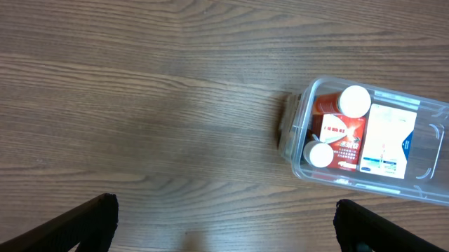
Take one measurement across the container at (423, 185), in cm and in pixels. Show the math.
True size ≈ 14.1 cm
Edges: (359, 190), (379, 87)
Apparent size = sqrt((379 - 359)^2 + (190 - 87)^2) = 105 px
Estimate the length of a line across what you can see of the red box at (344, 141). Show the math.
True size ≈ 6.8 cm
Edges: (319, 138), (361, 144)
Apparent size = sqrt((361 - 319)^2 + (144 - 138)^2) = 42 px
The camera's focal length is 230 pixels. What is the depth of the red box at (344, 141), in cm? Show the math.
Depth = focal length * true size / apparent size = 230 * 6.8 / 42 = 37.2 cm
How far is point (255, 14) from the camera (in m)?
0.36
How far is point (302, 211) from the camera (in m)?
0.39
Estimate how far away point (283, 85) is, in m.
0.37
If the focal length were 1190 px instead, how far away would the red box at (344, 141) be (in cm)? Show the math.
Depth = focal length * true size / apparent size = 1190 * 6.8 / 42 = 192.7 cm
